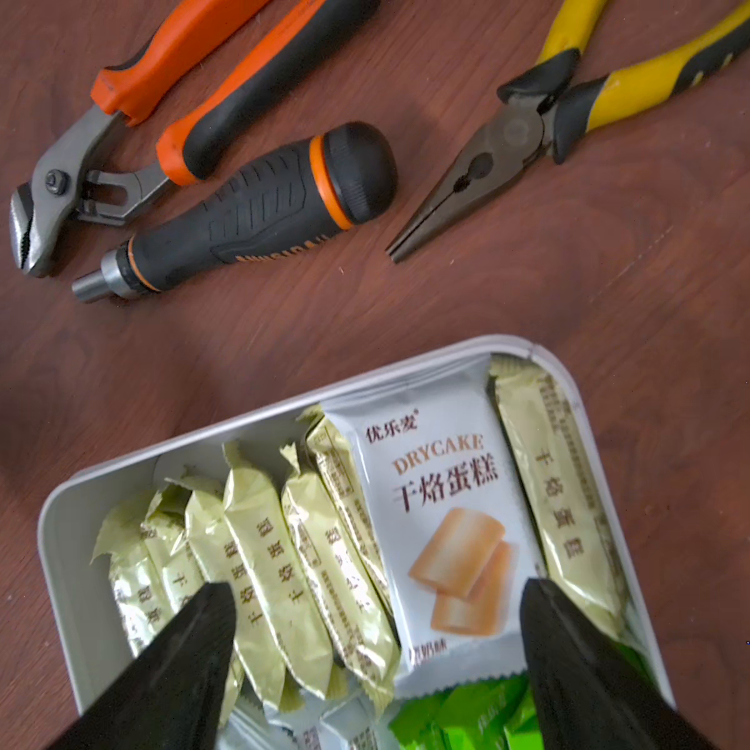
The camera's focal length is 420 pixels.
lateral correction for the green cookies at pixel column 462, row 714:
right
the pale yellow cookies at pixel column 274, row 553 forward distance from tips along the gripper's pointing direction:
0.04 m
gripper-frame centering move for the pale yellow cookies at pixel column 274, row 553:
0.04 m to the left, 0.03 m down
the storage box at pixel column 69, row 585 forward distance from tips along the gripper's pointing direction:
0.05 m
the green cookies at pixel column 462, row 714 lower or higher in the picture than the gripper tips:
lower
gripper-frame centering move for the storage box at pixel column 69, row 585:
0.12 m to the left, 0.05 m down
